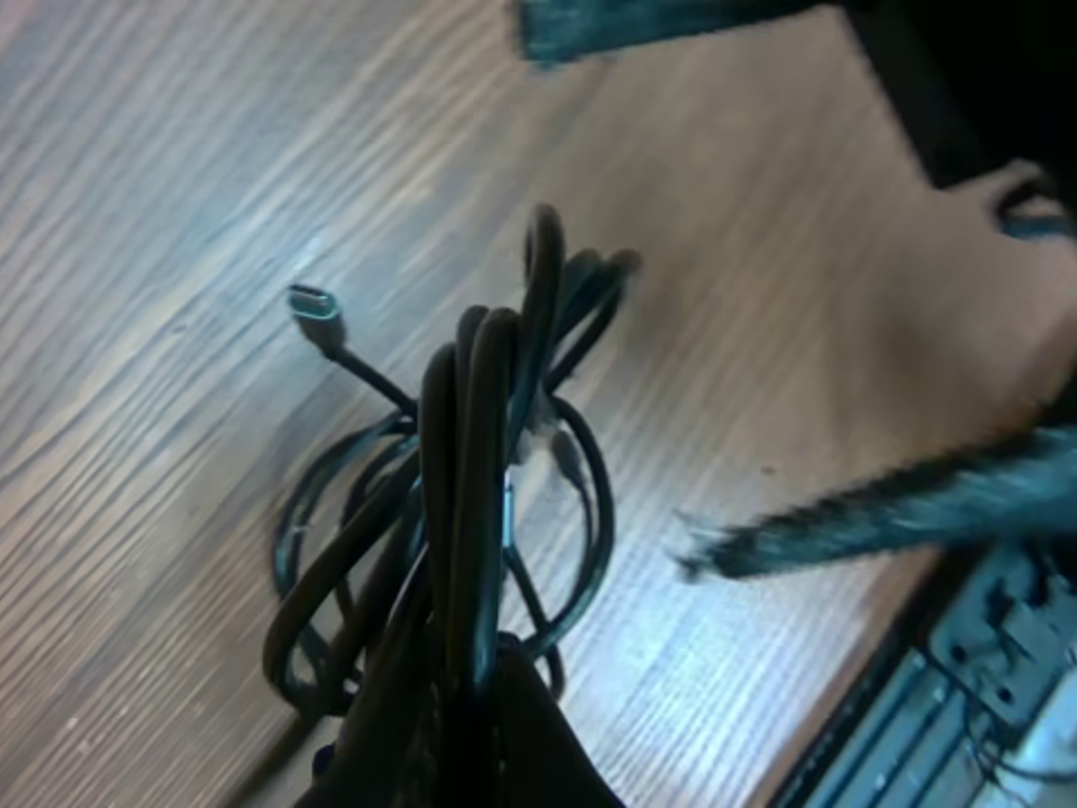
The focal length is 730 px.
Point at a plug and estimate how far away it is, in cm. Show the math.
Location: (310, 301)
Edges: (304, 286), (337, 352)
Size in the image = sqrt((337 - 304)^2 + (352 - 286)^2) = 74 px
True size ≈ 3.1 cm
Distance from the camera = focal length * true size / size in the image = 730 * 3.1 / 74 = 30.6 cm
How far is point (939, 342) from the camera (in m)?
0.37
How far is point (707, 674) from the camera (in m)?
0.35
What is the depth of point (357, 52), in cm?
30.8
